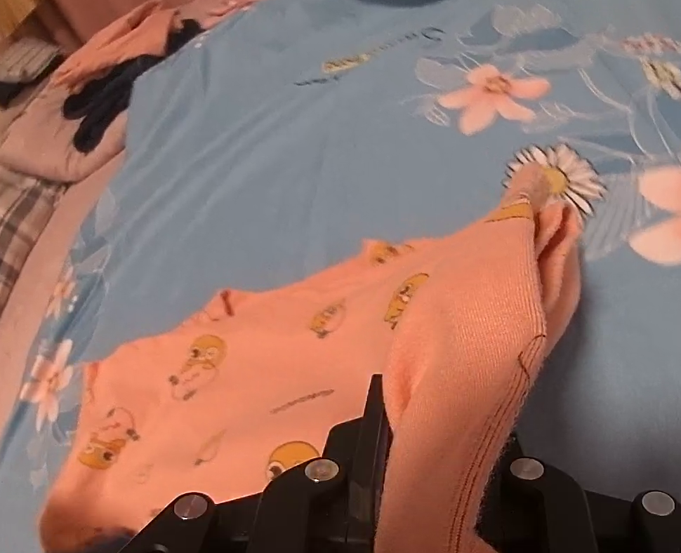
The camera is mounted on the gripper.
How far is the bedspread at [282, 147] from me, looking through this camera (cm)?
39.9 centimetres
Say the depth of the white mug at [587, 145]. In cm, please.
I can't see the white mug here.
